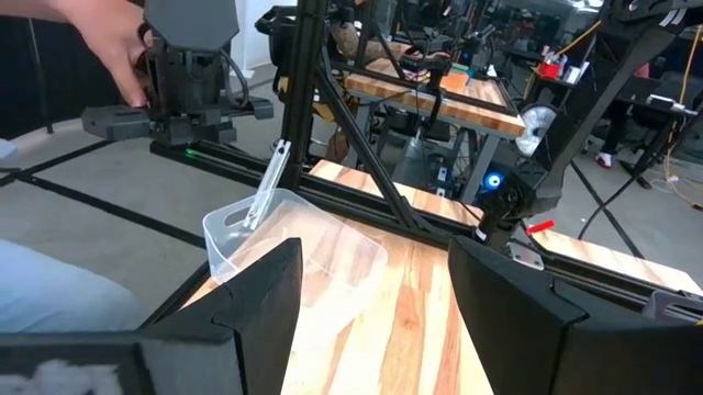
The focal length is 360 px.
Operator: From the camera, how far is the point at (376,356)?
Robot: Somewhere near 0.396 m.
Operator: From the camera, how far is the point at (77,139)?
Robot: Somewhere near 2.294 m.
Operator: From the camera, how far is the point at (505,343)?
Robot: Somewhere near 0.077 m.
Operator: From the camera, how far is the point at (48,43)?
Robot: Somewhere near 2.124 m.
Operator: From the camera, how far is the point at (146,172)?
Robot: Somewhere near 2.129 m.
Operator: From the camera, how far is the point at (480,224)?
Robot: Somewhere near 0.585 m.
